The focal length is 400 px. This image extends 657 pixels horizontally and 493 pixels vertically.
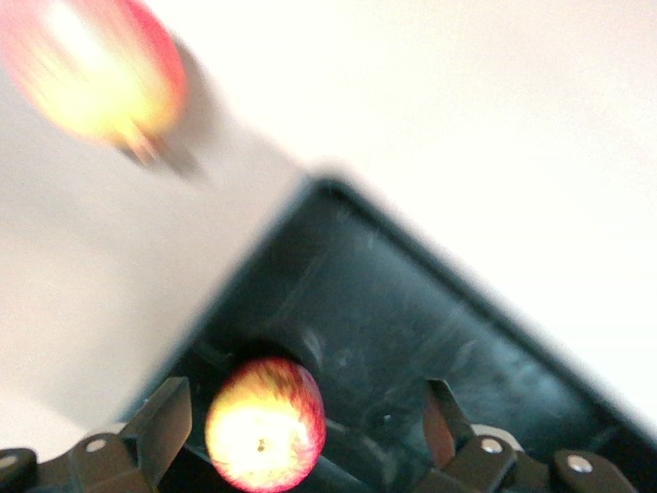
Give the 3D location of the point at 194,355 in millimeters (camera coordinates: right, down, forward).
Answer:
(-98, 75, 282)

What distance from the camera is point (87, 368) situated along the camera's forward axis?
28.2 cm

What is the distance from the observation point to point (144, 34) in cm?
18.4

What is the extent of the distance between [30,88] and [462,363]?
0.989 ft

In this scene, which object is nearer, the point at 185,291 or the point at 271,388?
the point at 271,388

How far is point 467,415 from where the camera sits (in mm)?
299

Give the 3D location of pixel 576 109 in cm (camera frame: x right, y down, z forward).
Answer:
(15.7, -9.1, 25.3)

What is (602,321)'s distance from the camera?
28.6cm

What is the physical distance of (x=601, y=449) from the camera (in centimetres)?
31.0

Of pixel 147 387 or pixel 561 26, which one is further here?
pixel 147 387

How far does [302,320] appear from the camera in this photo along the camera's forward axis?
0.913 ft

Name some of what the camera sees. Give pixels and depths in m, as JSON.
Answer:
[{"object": "box floor", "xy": [410, 309], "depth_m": 0.279}, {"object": "apple", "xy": [265, 424], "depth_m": 0.224}]

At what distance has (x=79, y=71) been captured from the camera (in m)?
0.177

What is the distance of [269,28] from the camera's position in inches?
9.34

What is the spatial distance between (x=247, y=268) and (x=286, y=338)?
0.187 feet

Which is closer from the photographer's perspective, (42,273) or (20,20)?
(20,20)

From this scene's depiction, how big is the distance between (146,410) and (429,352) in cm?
20.9

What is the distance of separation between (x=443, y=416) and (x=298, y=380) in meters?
0.138
